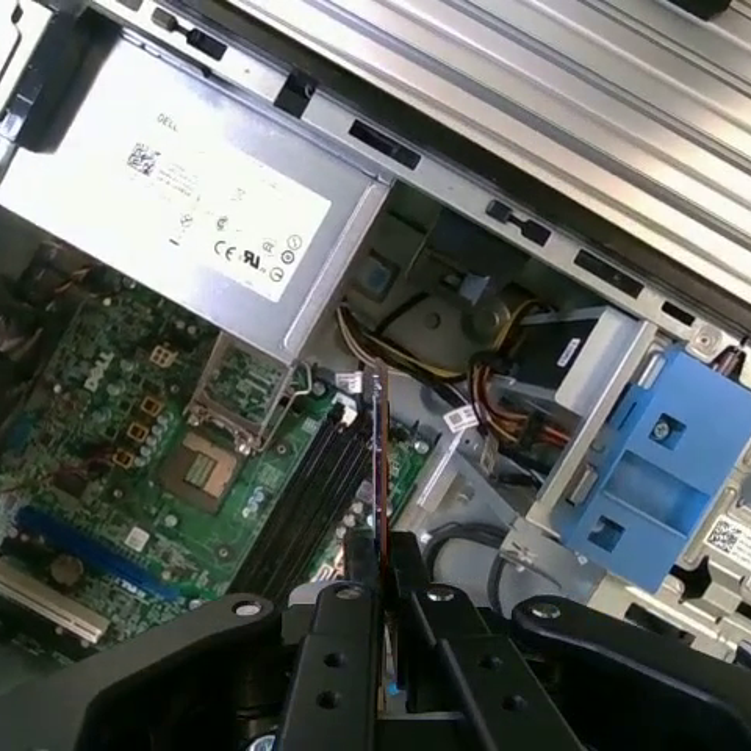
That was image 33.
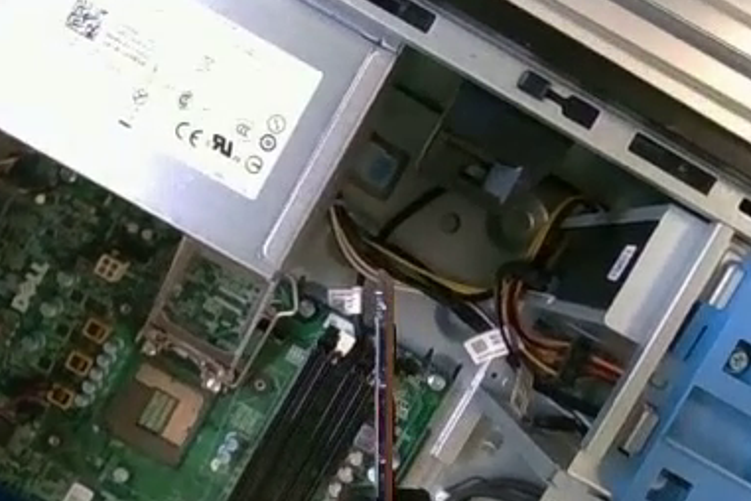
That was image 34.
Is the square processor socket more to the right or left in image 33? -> left
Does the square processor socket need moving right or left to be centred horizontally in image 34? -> right
